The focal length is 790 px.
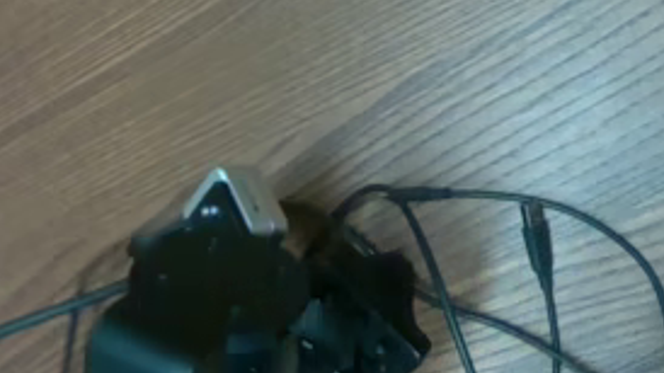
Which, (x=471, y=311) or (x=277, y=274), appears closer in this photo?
(x=277, y=274)

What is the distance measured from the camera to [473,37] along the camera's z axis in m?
0.441

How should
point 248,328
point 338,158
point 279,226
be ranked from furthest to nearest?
point 338,158 > point 279,226 > point 248,328

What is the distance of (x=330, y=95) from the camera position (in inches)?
18.67

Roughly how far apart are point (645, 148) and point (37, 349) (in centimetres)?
41.2

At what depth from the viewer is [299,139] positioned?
0.482 meters

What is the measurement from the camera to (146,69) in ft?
1.716

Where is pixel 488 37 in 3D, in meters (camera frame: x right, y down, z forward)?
(0.089, -0.085, 0.437)

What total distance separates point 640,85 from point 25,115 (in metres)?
0.402

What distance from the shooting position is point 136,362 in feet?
0.783

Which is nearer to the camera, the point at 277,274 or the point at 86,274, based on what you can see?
the point at 277,274

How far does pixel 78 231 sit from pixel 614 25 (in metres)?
0.363

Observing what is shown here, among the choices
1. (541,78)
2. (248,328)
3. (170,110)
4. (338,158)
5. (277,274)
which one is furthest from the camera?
(170,110)

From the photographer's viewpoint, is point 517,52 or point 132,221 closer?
point 517,52

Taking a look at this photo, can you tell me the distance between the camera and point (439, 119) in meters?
0.449

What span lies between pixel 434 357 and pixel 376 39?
18.8 cm

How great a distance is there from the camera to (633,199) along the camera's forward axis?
40.7 centimetres

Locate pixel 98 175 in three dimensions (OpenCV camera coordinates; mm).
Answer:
(-150, -7, 537)

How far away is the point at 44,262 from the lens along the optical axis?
1.814 feet

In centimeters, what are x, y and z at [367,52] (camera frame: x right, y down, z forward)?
(2.2, -8.0, 46.5)

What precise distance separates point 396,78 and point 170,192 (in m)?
0.164

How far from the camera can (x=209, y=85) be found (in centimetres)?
50.5

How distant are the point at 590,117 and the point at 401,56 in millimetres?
115
